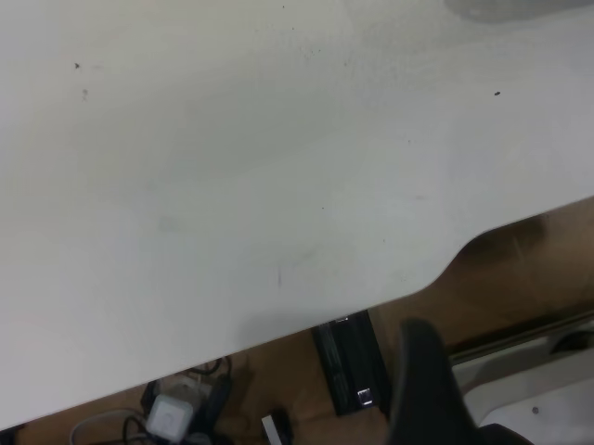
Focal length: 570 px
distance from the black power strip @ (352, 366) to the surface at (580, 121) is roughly 91 centimetres
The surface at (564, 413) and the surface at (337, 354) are 59 centimetres apart.
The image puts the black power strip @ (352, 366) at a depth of 123 centimetres.
